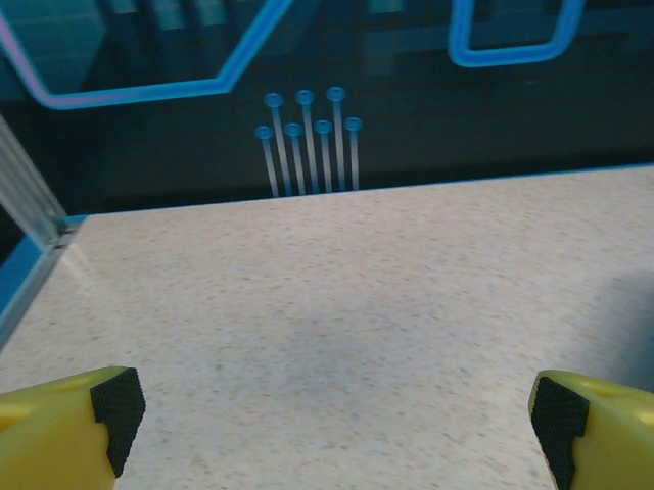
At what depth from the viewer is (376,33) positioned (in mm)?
424

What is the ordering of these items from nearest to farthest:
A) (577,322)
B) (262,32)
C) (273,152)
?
(577,322)
(262,32)
(273,152)

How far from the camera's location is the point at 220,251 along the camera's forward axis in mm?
464

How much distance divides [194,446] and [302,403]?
89mm

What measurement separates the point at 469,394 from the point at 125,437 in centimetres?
28.9

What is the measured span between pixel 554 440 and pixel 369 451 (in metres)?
0.24

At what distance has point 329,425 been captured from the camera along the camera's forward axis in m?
0.31

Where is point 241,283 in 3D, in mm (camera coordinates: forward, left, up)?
(426, 91, -42)

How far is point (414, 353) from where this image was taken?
34.8cm

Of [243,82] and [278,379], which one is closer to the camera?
[278,379]

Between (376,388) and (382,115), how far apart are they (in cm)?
32.1

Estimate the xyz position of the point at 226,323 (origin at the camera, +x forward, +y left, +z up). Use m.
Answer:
(0.389, 0.098, -0.077)

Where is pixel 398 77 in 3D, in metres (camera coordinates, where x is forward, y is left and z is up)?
(0.457, -0.082, 0.193)

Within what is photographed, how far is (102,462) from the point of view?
8.0cm

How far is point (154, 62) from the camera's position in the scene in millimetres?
433

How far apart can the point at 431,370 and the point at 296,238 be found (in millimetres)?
217

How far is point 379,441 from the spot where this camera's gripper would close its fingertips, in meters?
0.24

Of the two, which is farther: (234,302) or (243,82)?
(243,82)

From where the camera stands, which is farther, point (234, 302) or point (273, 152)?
point (273, 152)

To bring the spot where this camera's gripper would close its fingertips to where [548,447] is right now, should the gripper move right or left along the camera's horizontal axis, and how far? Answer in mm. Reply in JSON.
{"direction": "right", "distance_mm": 47}

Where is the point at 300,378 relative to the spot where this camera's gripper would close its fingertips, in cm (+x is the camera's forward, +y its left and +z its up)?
(24.7, 2.4, -8.0)

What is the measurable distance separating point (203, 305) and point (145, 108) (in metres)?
0.25

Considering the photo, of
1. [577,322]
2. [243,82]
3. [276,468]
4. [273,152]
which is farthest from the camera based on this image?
[273,152]

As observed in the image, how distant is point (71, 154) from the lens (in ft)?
1.65

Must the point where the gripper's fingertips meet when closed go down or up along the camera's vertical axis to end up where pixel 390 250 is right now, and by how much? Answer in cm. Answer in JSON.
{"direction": "up", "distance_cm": 2.7}

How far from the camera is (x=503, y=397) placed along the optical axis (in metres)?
0.31

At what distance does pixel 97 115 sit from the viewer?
469 millimetres
